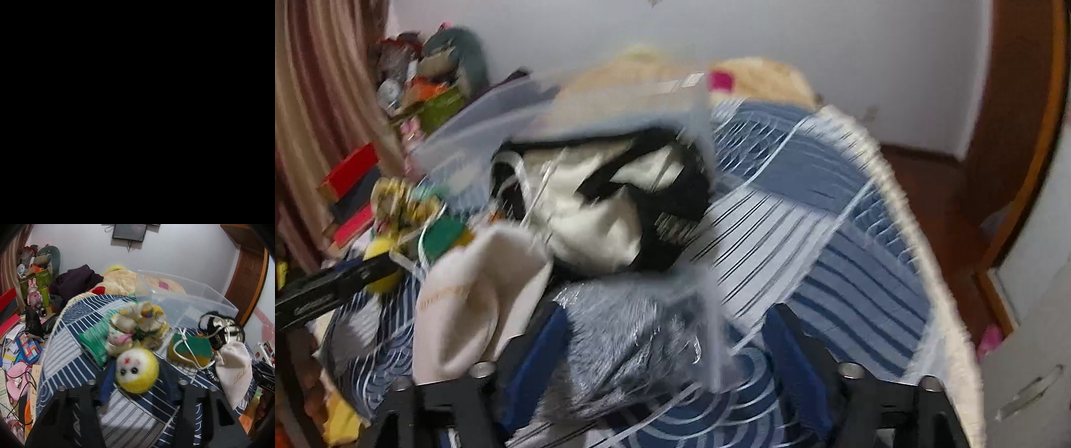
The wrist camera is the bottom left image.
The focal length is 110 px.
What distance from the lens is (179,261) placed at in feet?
4.00

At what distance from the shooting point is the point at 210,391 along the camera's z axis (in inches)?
2.37

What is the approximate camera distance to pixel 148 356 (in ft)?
0.33

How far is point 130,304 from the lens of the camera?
104mm

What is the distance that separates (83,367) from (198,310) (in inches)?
8.30

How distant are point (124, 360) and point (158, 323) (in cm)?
5.6

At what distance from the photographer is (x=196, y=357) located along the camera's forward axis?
4.98 inches

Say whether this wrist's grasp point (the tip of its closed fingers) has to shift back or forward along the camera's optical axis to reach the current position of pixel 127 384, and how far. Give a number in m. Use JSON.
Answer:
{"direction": "back", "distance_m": 0.038}

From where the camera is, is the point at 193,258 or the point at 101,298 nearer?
the point at 101,298

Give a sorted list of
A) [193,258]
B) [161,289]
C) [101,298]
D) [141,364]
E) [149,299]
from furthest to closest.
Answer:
1. [193,258]
2. [161,289]
3. [101,298]
4. [149,299]
5. [141,364]

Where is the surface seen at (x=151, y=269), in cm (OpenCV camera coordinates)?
(20.3, -95.4, 129.9)

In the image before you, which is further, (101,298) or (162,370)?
(101,298)

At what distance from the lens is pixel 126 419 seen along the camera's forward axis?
87 millimetres

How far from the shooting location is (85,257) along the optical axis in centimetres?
102.0

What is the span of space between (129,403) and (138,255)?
1557mm

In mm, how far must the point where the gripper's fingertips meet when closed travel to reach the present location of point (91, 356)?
65

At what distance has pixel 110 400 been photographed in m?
0.10

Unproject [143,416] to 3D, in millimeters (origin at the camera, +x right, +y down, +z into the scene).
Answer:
(6, 90, 91)

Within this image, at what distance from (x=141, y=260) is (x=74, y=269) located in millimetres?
1012

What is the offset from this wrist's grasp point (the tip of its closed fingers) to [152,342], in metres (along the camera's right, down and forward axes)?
(0.021, -0.026, 0.015)

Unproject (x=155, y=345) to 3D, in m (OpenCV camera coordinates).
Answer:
(0.026, 0.014, 0.151)

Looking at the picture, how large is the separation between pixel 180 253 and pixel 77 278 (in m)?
1.47

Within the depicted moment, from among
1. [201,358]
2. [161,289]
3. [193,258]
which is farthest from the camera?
[193,258]

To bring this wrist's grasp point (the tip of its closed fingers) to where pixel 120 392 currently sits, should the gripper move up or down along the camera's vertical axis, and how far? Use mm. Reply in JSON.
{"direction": "down", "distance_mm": 32}

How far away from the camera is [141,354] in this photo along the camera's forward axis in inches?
3.96

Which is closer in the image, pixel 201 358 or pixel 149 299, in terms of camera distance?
pixel 201 358

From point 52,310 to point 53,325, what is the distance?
0.982 ft
